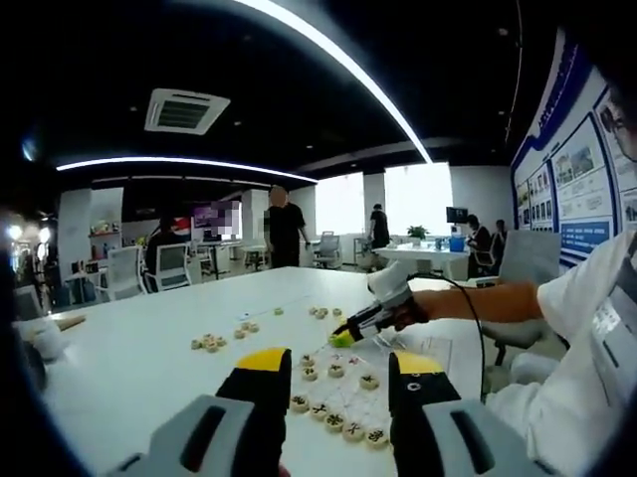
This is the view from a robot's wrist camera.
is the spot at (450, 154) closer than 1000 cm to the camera yes
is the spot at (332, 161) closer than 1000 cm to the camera yes
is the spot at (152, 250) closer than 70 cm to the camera no
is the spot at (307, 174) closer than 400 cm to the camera no
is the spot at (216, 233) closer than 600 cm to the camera yes
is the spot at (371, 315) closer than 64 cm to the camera yes
